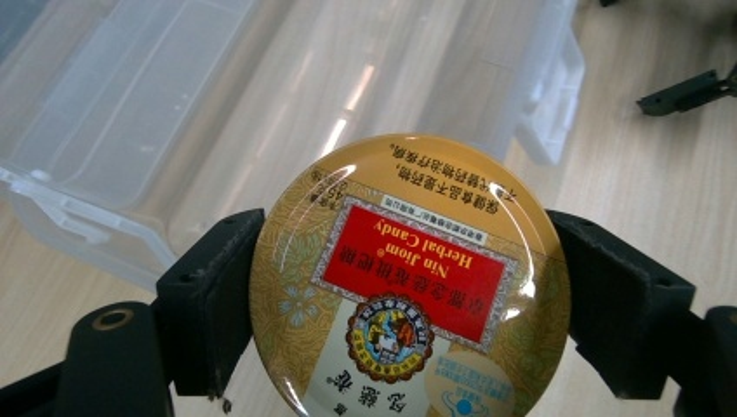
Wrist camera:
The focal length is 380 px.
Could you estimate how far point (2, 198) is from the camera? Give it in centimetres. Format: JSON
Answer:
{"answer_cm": 26.7}
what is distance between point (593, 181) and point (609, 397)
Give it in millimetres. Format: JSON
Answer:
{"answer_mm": 131}
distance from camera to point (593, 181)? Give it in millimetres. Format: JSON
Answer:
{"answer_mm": 249}
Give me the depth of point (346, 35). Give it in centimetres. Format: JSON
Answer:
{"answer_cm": 29.1}
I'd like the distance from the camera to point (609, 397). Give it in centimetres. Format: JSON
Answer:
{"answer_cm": 21.2}
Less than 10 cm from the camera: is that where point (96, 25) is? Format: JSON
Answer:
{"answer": false}
